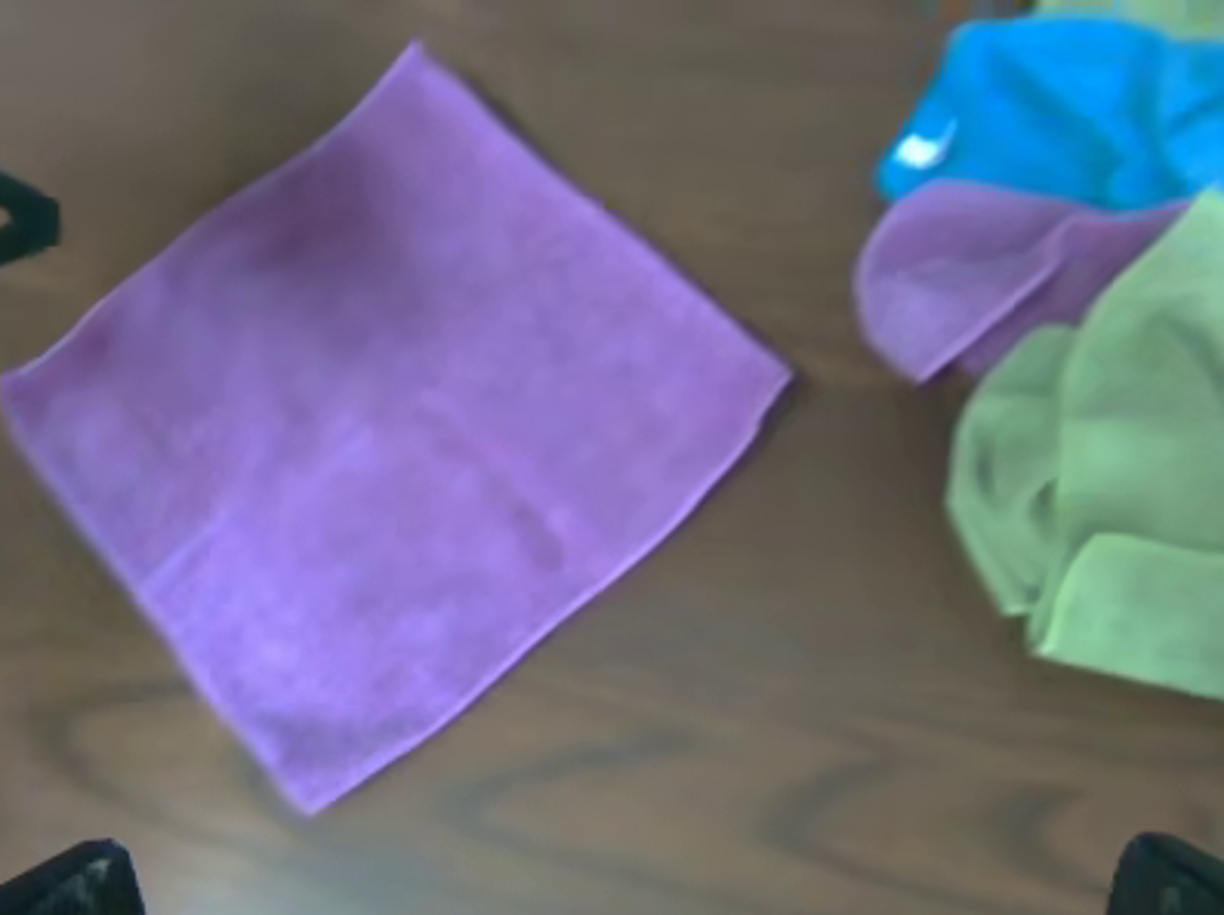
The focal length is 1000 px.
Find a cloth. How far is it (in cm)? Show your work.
Pixel: (396, 411)
Opposite edges: (149, 613), (620, 229)
Size in the image = sqrt((620 - 149)^2 + (613 - 229)^2) = 608 px
True size ≈ 30.2 cm
Depth = focal length * true size / size in the image = 1000 * 30.2 / 608 = 49.7 cm
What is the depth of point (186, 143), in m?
0.562
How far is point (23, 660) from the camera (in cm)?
46.4
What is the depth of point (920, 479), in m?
0.471
